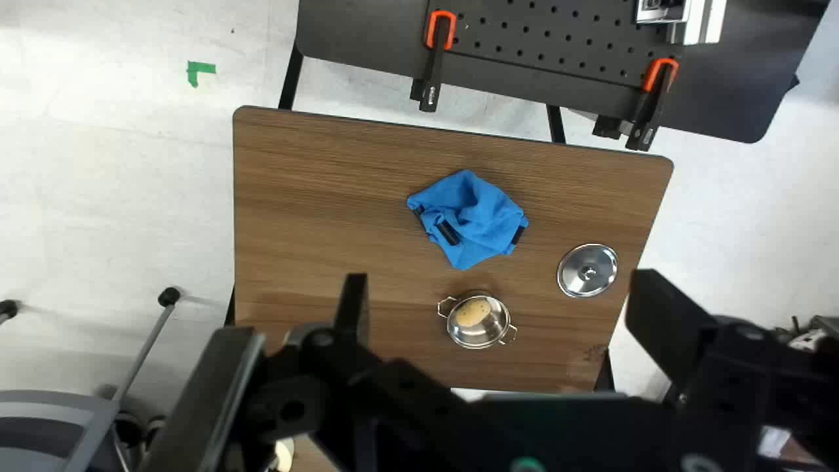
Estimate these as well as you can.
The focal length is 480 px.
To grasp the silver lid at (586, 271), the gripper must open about 3.7 inches.
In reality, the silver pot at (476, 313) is 3.9 inches wide.
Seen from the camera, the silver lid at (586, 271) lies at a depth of 29.8 inches.
